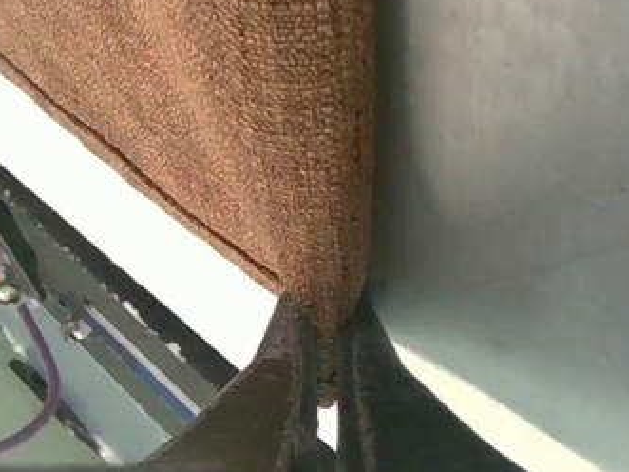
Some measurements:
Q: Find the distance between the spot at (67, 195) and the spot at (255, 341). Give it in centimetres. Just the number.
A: 10.2
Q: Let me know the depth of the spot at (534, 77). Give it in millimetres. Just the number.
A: 82
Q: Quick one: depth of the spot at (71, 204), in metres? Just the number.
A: 0.285
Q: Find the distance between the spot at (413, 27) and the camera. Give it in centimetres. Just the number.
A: 9.1
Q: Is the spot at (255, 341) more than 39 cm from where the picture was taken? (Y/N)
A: N.
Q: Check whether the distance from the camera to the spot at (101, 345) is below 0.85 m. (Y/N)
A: Y.
